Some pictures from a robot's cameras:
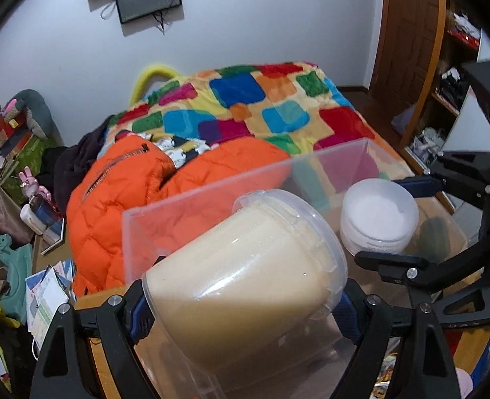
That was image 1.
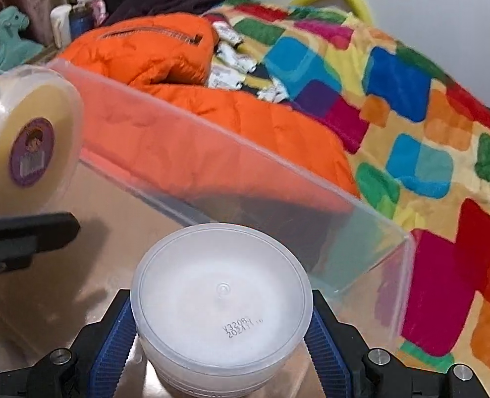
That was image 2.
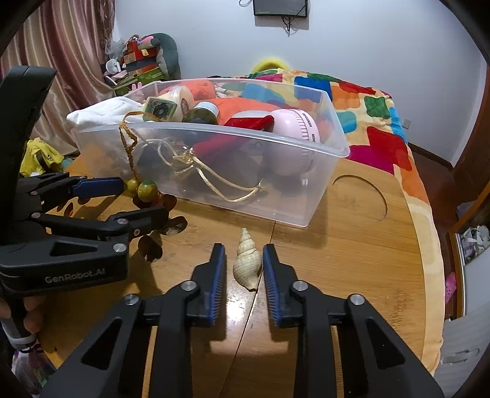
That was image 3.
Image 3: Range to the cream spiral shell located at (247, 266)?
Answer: 11.1cm.
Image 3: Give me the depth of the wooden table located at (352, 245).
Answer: 13.3cm.
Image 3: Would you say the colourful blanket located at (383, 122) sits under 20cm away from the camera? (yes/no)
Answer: No.
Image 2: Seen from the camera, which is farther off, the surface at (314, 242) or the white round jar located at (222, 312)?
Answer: The surface at (314, 242).
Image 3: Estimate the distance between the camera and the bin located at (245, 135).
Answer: 9.6cm.
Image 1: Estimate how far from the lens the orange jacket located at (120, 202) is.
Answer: 23.4cm.
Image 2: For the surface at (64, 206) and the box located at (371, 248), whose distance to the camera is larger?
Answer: The surface at (64, 206).
